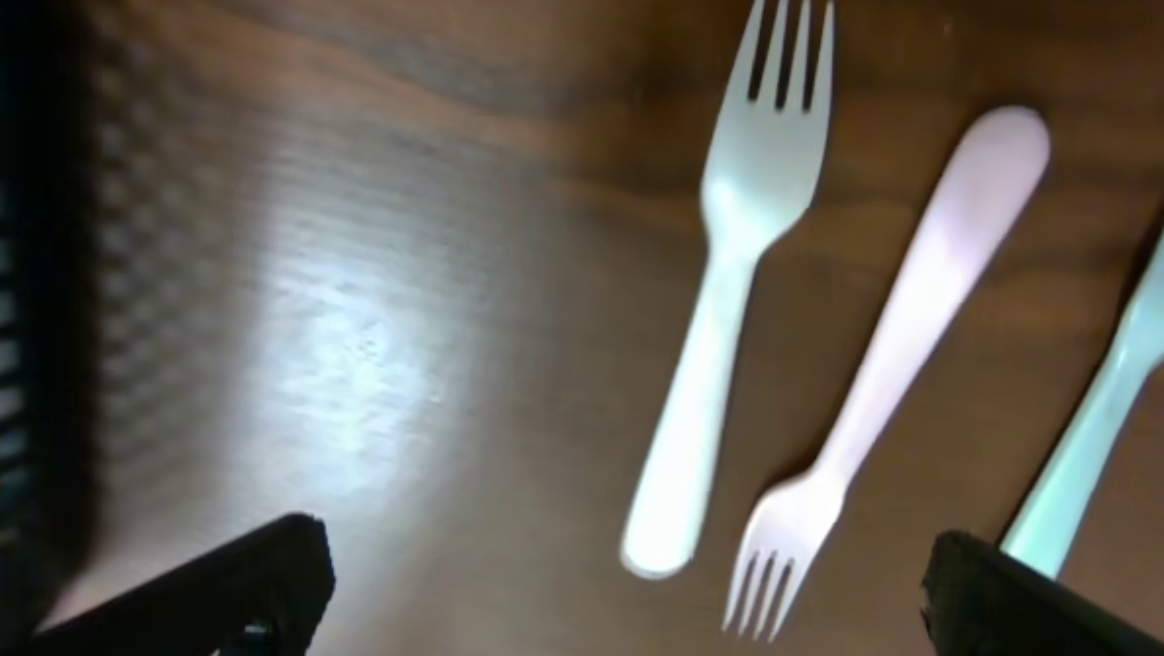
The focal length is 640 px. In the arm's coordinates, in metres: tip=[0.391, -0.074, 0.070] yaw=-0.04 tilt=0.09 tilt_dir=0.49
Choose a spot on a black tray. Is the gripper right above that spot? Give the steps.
Black tray: at (36, 342)
Spot straight below the gripper: (599, 354)
Offset right in the image ≈ -0.142 m
Offset up in the image ≈ 0.006 m
Image right, in the arm's axes = (cos(yaw), sin(yaw)) = (cos(-0.04), sin(-0.04)) = (0.999, -0.040)
Image up, in the arm's axes = (-sin(yaw), cos(yaw)) = (0.040, 0.999)
Move = offset right × image right + offset up × image up = -0.142 × (0.999, -0.040) + 0.006 × (0.040, 0.999) = (-0.142, 0.012) m
Target = tip + move = (0.391, -0.074) + (-0.142, 0.012) = (0.249, -0.062) m
Length of the move = √((-0.142)² + 0.012²) = 0.143 m
Lined up (within 0.02 m)? 0.143 ≥ 0.02, so no
